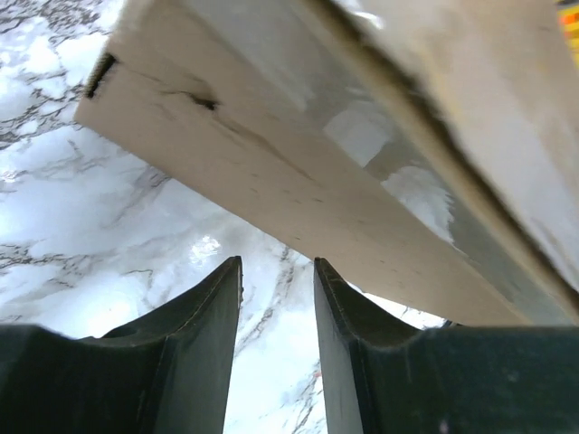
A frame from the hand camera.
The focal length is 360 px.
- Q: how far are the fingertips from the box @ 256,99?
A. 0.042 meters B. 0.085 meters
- B
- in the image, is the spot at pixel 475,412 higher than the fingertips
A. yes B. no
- B
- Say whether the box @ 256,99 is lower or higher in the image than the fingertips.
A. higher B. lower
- A
